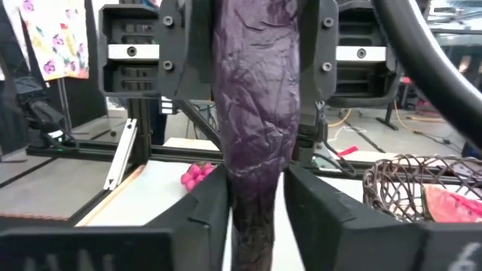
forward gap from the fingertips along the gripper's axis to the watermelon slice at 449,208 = 0.16 metres
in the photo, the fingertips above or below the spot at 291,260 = above
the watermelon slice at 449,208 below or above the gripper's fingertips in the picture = below
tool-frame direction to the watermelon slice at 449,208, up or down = down
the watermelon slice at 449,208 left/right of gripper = right
